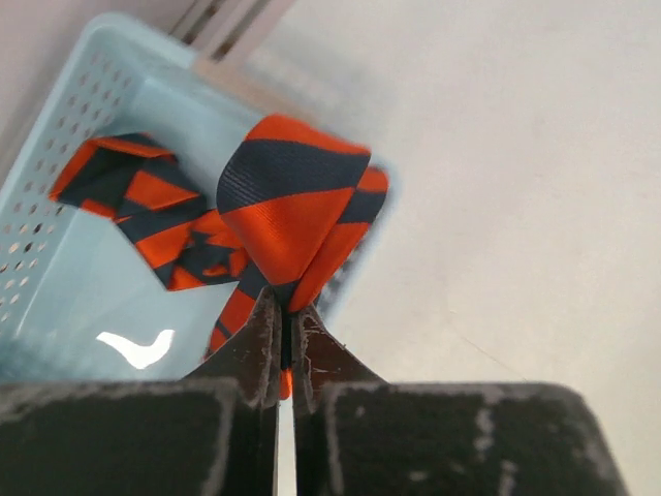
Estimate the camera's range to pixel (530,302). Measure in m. 0.370
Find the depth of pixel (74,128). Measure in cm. 27.7
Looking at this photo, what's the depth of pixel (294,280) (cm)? 12.6
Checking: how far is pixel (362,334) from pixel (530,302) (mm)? 139
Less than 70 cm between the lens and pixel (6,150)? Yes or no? Yes
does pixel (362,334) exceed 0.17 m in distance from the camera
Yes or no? Yes
